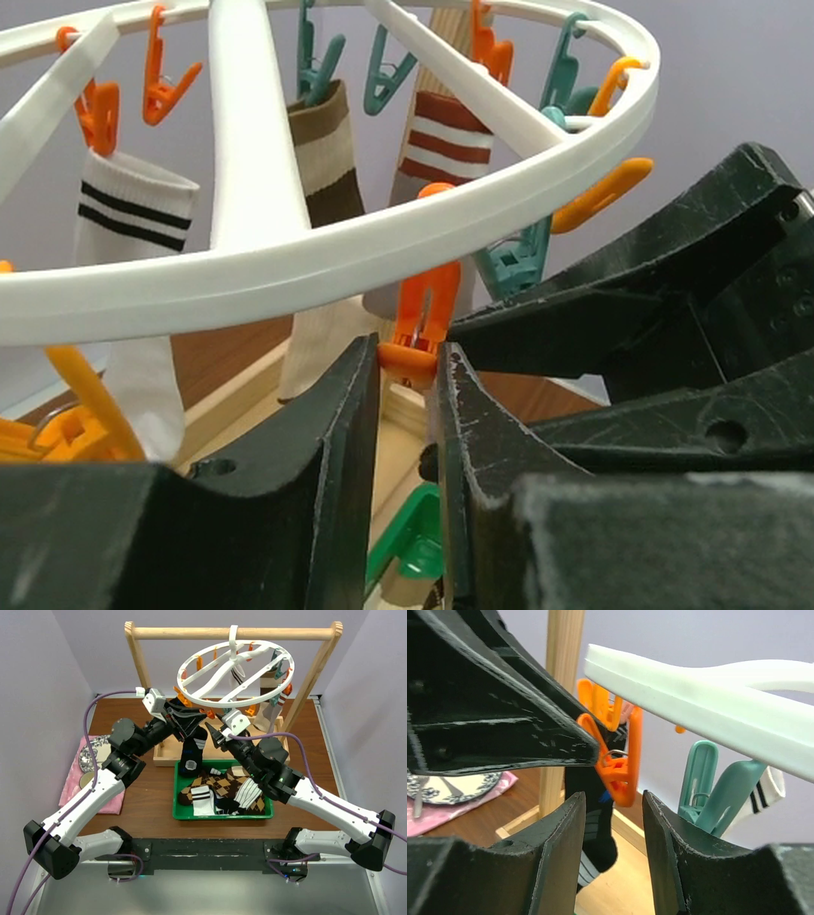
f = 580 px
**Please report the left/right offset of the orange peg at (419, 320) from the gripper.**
Right 3 mm.

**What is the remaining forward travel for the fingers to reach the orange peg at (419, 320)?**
9 mm.

